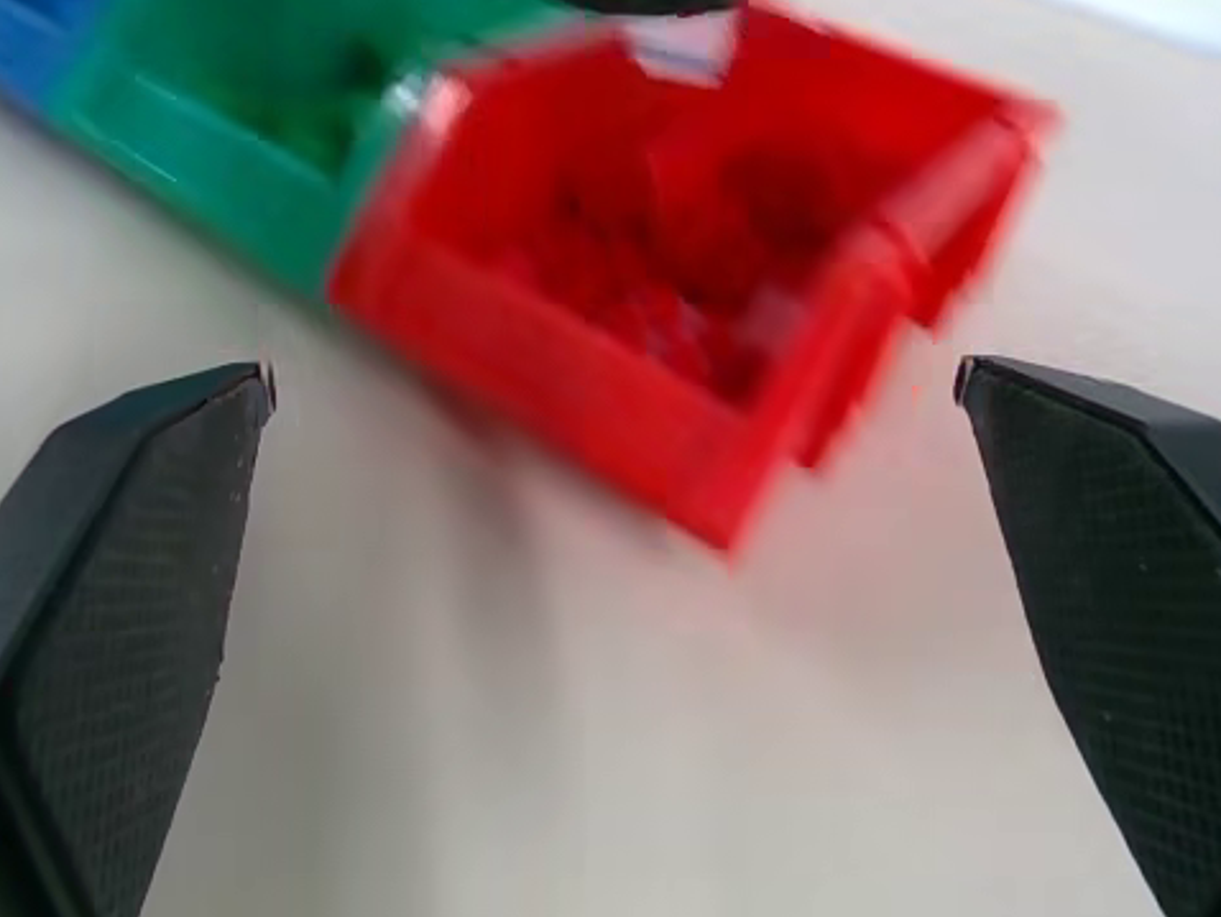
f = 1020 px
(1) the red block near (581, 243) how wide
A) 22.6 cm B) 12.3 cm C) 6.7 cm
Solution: B
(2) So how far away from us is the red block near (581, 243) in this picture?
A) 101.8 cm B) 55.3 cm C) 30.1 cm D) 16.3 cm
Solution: C
